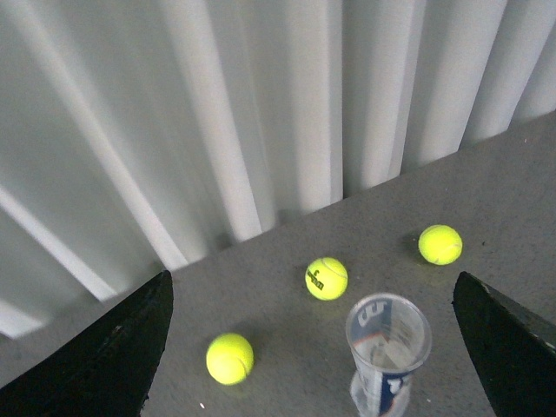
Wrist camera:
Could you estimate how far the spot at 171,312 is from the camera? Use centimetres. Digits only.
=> 10.3
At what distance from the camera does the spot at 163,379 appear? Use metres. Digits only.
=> 0.521
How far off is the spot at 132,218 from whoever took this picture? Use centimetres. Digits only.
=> 55.8
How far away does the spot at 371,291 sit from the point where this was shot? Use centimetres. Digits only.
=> 57.8
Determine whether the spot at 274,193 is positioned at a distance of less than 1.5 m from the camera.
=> yes
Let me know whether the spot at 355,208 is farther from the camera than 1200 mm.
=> no
